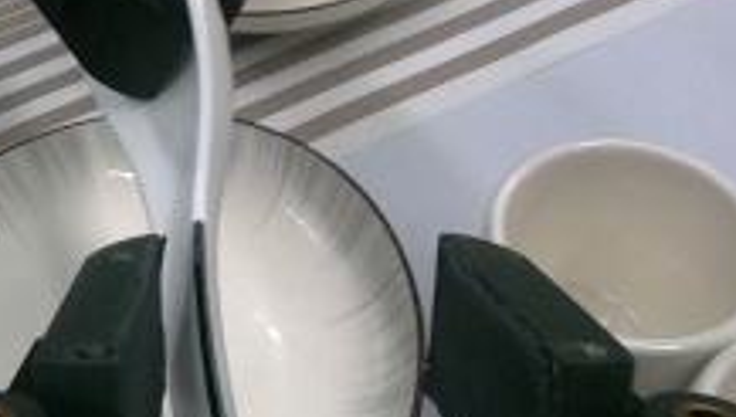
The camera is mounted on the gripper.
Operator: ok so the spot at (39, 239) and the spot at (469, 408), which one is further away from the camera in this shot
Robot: the spot at (39, 239)
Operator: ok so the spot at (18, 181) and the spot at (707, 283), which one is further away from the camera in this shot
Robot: the spot at (18, 181)
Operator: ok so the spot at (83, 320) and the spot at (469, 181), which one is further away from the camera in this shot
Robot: the spot at (469, 181)
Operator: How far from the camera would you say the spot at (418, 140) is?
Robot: roughly 29.8 cm
